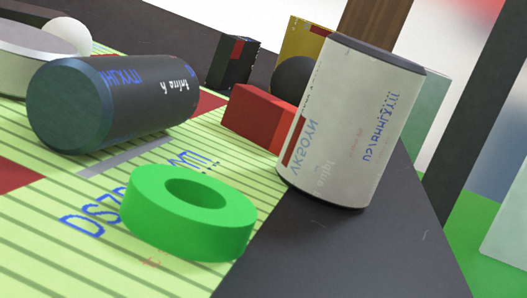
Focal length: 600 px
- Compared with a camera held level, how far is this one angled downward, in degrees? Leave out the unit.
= 14
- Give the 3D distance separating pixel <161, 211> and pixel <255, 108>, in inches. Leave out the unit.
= 9.7
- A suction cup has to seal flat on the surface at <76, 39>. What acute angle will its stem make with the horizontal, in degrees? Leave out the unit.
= 26
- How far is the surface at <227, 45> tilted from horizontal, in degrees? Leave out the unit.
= 90
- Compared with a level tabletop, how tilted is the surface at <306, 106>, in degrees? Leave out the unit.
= 90
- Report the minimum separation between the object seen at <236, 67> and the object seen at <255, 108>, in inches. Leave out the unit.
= 5.0
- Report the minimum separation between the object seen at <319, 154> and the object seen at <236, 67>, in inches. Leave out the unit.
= 8.4
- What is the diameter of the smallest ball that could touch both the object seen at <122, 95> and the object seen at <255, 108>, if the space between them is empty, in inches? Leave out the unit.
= 2.8
